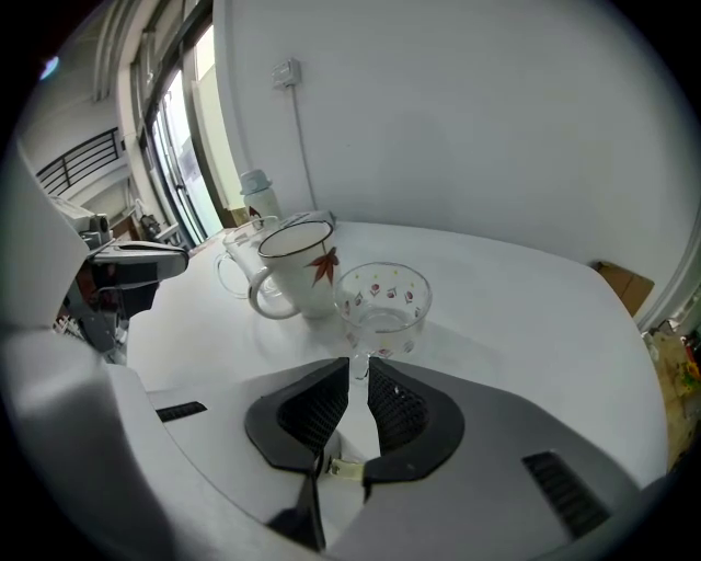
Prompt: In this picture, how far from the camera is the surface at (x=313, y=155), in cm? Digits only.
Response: 45.7

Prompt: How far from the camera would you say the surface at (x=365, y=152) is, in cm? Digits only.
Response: 40.4

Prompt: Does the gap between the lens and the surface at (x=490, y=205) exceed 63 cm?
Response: Nope

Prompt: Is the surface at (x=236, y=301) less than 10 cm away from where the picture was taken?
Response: Nope

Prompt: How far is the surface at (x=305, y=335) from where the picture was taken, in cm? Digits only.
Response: 17.6

